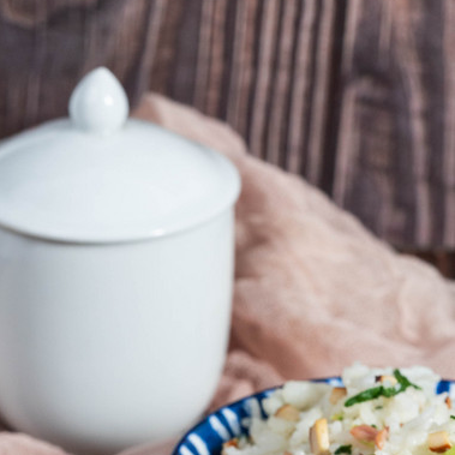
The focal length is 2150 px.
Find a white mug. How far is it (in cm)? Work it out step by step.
Location: (82, 280)
Edge pixels: (22, 136), (150, 438)
Apparent span = √((150 − 22)² + (438 − 136)²) = 328 px
Actual span ≈ 10.5 cm
Depth = focal length × actual span ÷ apparent span = 2150 × 10.5 ÷ 328 = 68.8 cm
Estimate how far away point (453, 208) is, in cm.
92.1
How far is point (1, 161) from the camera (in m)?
0.689
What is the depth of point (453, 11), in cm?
86.6
